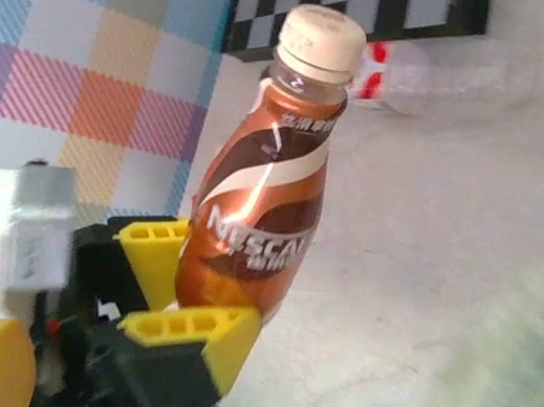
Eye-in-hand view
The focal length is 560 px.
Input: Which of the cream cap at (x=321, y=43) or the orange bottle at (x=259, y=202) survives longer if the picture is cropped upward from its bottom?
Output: the cream cap
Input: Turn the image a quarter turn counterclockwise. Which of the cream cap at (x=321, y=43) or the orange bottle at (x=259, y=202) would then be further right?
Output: the orange bottle
